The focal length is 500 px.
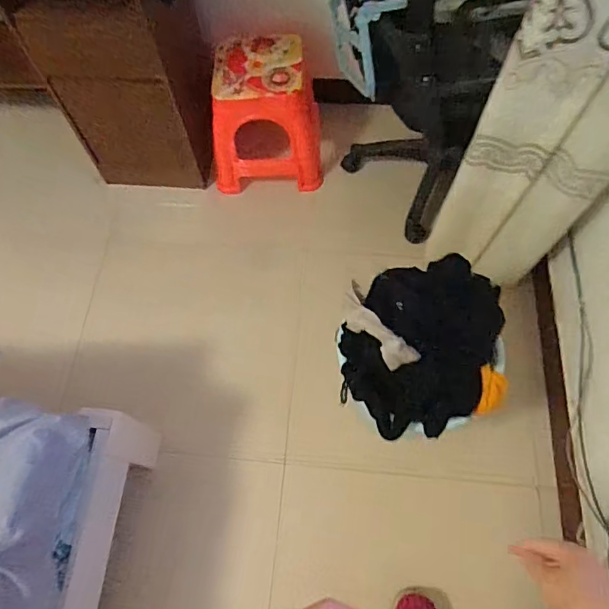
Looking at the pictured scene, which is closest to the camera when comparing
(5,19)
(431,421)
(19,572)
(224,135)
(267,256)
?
(19,572)

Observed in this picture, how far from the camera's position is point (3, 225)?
70.14 inches

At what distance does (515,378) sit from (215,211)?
1.002 meters

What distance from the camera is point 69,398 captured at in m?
1.344

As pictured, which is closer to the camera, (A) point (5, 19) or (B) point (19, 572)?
(B) point (19, 572)

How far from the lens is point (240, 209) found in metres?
1.568

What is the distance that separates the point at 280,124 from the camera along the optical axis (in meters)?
1.277

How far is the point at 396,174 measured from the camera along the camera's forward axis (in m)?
1.378

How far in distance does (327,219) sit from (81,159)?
0.813m

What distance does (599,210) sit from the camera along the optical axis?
1017 mm

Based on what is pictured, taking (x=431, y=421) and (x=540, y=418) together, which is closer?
(x=431, y=421)

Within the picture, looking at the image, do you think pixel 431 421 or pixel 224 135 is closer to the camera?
pixel 431 421

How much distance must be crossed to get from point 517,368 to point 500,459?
22.6 cm

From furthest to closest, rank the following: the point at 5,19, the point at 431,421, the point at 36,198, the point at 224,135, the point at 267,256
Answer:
the point at 36,198 > the point at 267,256 > the point at 224,135 > the point at 5,19 > the point at 431,421

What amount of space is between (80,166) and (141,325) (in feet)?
1.902

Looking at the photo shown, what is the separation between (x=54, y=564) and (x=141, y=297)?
80.1 centimetres

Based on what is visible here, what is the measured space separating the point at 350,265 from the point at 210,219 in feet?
1.620

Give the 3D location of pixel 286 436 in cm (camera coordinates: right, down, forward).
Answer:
(-4.5, 32.6, 122.7)

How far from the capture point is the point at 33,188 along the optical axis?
169.8 cm

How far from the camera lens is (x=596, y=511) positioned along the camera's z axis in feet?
3.208

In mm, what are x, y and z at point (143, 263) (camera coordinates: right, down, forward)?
(-500, -126, 1546)

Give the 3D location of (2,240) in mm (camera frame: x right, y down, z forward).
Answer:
(-1081, -228, 1780)

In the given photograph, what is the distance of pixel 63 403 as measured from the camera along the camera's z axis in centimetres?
133.5
